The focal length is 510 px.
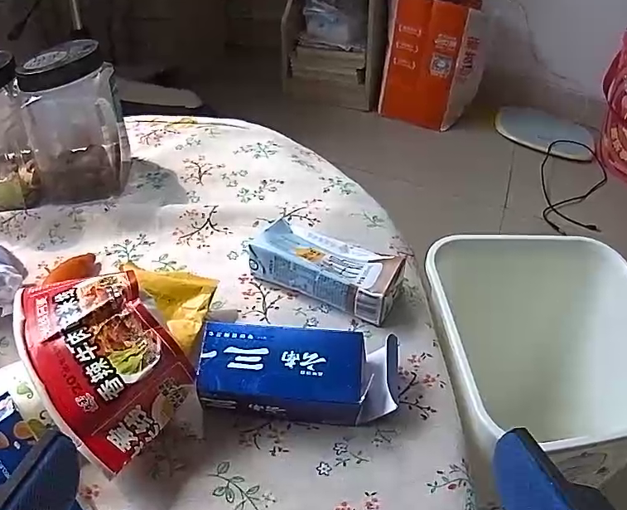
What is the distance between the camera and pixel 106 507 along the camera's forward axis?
0.884 feet

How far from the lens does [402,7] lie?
1.072 meters

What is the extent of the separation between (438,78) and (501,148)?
0.736ft

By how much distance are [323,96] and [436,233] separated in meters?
0.577

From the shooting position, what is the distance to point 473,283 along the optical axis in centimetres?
48.1

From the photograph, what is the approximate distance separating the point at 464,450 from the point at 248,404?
0.145 metres

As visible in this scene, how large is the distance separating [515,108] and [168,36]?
3.306ft

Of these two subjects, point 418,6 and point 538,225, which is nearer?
point 538,225

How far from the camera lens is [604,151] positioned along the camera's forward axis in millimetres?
1134

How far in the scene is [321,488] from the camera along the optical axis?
0.945ft

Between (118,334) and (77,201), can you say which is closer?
(118,334)

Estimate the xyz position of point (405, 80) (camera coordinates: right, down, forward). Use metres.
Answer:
(0.223, -0.424, 1.173)

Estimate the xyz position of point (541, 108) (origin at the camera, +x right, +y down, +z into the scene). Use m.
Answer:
(0.653, -0.428, 1.323)

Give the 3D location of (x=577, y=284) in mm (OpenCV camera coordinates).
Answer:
(280, 26, 489)

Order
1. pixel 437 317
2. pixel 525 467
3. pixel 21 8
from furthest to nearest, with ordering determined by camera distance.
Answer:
1. pixel 21 8
2. pixel 437 317
3. pixel 525 467

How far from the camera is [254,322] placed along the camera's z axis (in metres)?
0.391

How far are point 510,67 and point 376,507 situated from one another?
1337 millimetres

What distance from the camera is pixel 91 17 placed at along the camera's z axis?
4.211ft

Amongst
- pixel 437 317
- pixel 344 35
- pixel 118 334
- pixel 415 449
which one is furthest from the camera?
pixel 344 35

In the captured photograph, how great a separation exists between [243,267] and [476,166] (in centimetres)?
80.8

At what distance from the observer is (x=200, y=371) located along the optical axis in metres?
0.307

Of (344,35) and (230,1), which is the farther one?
(230,1)

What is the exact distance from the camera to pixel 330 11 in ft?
3.842
